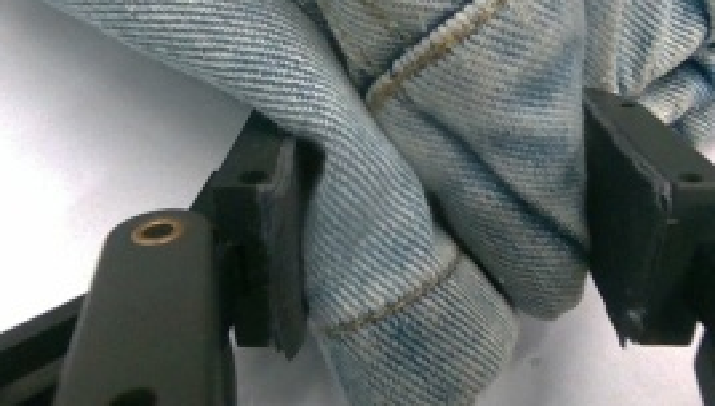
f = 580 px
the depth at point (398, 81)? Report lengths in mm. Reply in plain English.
Around 66 mm.

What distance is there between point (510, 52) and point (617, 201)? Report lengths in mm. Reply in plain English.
approx 25 mm

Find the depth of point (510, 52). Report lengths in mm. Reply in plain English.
Point (510, 52) sits about 62 mm away.

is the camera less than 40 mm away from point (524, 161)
No

